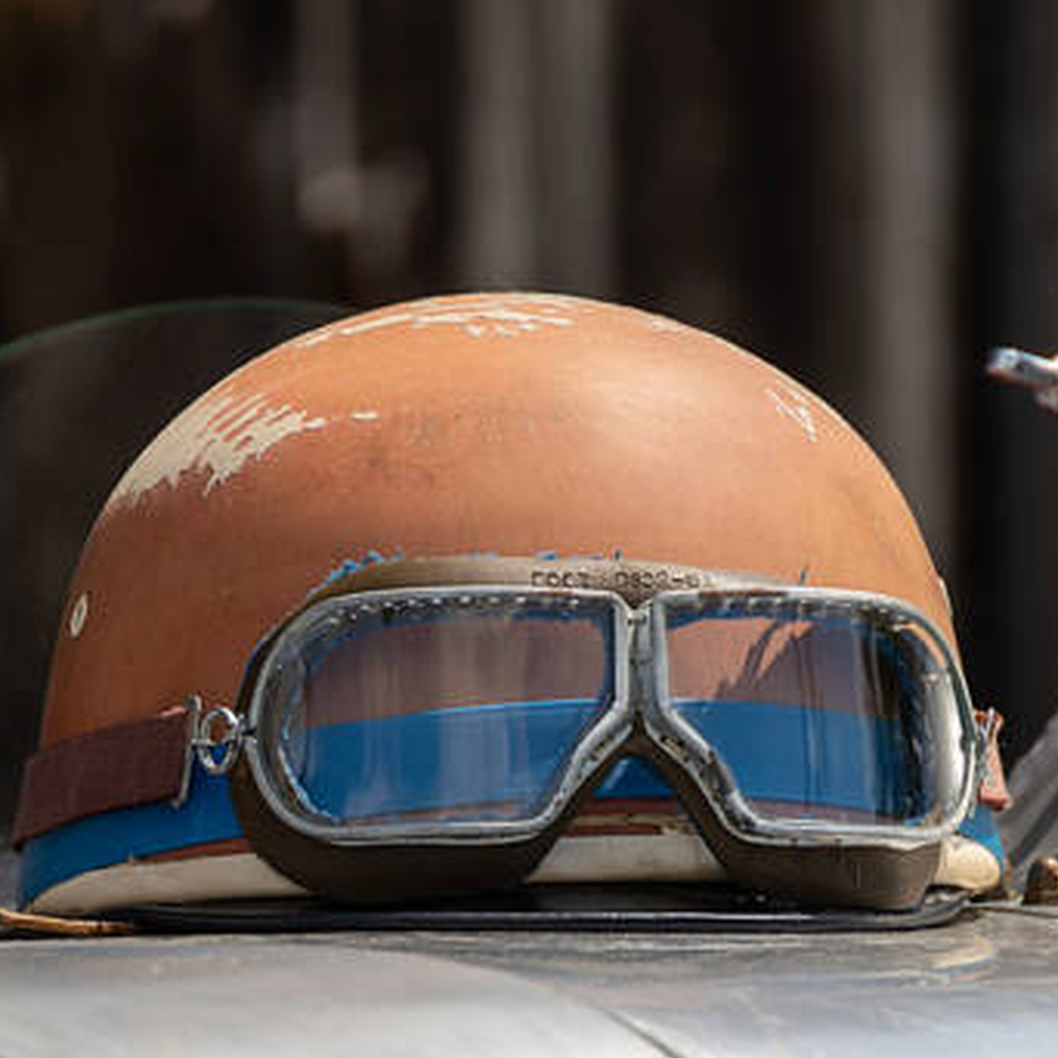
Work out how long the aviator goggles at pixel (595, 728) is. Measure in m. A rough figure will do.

0.2 m

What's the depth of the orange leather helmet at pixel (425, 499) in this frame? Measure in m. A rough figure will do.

1.6 m

